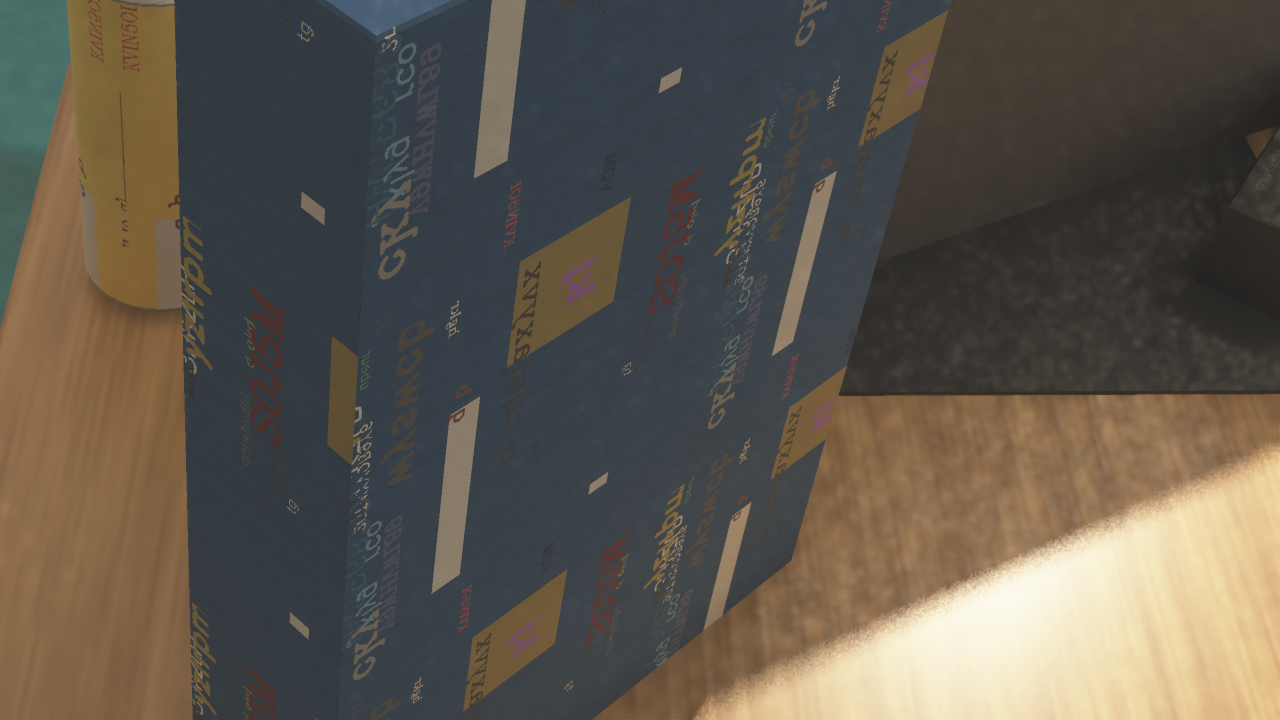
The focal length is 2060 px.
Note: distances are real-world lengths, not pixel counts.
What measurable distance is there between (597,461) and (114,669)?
0.181 m

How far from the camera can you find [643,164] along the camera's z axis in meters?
0.444

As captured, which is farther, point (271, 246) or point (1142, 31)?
point (1142, 31)

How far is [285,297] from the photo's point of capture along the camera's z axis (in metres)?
0.410

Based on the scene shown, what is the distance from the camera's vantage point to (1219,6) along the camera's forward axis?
2.596 feet

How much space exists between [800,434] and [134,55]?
9.20 inches

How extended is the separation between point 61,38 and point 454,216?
77.31 inches

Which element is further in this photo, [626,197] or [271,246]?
[626,197]

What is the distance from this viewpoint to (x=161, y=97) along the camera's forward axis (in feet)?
2.106

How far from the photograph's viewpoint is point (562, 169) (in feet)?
1.376

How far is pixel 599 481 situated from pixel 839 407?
0.714 feet

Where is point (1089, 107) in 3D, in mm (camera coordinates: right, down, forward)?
(172, -97, 788)

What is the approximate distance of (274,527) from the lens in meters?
0.460

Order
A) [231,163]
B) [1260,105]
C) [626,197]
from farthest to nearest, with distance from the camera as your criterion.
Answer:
[1260,105]
[626,197]
[231,163]

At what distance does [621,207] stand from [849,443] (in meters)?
0.279

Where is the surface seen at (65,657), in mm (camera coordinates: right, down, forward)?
(-168, 87, 601)

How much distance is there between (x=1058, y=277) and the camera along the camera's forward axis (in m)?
0.785

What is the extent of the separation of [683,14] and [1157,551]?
34.4cm

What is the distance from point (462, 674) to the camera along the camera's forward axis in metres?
0.522

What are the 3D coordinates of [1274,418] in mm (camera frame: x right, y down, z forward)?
(231, 21, 747)

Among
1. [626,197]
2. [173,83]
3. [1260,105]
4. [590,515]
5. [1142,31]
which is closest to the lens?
[626,197]

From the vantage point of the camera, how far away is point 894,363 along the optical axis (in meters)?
0.738

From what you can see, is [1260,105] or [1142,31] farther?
[1260,105]
